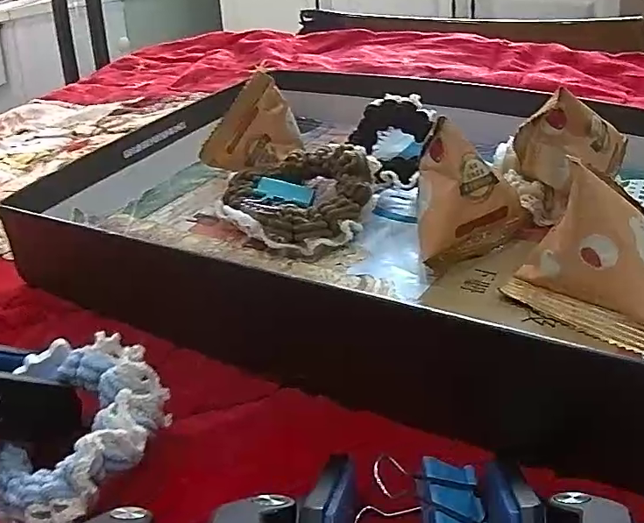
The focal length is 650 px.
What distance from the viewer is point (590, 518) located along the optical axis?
8.1 centimetres

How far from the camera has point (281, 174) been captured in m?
0.309

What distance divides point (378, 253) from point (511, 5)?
1651mm

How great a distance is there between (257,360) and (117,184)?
17.0cm

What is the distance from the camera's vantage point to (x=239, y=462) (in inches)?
7.14

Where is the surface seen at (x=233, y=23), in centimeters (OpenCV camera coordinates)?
(-32.9, -83.5, 218.4)

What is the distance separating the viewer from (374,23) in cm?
83.2

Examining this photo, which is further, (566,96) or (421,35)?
(421,35)

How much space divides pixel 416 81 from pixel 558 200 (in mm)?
140

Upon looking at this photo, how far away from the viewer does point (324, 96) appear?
407 millimetres

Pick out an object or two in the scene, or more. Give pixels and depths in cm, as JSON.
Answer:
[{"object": "black box", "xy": [514, 364], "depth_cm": 15.2}, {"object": "blue binder clip", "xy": [450, 506], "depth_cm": 14.0}]

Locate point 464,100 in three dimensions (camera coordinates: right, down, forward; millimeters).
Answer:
(79, -92, 356)

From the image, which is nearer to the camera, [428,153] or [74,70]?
[428,153]

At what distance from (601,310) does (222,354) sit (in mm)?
129

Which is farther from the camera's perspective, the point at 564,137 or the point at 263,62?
the point at 263,62

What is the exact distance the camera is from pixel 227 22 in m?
2.192

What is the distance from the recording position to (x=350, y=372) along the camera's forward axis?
188 mm

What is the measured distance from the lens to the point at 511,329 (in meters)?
0.149
